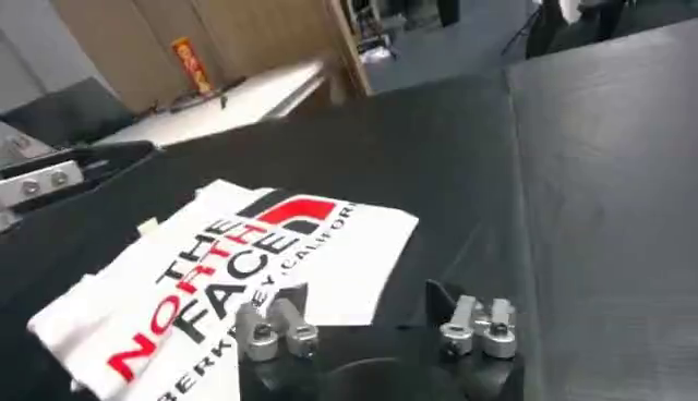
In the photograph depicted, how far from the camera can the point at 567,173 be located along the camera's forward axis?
0.279 metres

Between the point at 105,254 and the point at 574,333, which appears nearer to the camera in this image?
the point at 574,333

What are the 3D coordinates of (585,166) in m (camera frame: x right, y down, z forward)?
(0.186, -0.031, 0.280)

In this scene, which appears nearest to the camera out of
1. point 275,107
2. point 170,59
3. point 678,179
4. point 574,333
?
point 574,333

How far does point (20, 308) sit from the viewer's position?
41.1cm

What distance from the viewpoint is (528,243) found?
237mm

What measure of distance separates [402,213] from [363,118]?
28.4 centimetres

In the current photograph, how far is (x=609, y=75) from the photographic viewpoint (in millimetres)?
388

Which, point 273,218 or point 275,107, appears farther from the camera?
point 275,107

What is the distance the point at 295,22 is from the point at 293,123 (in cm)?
96.4

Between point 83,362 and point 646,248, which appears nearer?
point 646,248

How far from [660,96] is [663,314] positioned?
0.827ft

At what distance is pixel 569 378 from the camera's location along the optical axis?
16.3 centimetres

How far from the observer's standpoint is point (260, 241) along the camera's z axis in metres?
0.334

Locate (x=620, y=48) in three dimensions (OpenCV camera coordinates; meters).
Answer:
(0.331, -0.193, 0.434)

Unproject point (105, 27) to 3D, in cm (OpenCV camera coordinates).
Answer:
(-129.6, -93.1, 184.5)

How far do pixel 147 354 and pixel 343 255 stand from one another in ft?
0.517

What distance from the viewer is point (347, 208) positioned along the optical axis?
0.337 metres

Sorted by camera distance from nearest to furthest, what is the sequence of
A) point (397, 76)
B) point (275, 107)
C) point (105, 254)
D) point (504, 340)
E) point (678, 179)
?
point (504, 340) → point (678, 179) → point (105, 254) → point (275, 107) → point (397, 76)

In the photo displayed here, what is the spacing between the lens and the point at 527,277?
0.706 ft

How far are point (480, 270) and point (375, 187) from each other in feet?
0.521

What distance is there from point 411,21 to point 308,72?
541.9 centimetres

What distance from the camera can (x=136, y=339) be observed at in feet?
0.888
